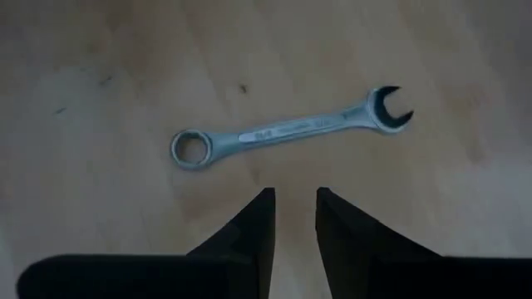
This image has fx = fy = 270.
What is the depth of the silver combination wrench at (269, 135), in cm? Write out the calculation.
Actual span ≈ 12.8 cm
Endpoints: (173, 157), (386, 110)
Apparent span = sqrt((386 - 173)^2 + (157 - 110)^2) = 218 px
Depth = focal length * actual span / apparent span = 270 * 12.8 / 218 = 15.9 cm
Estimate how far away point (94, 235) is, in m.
0.139
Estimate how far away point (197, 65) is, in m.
0.154
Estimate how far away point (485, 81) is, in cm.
17.2
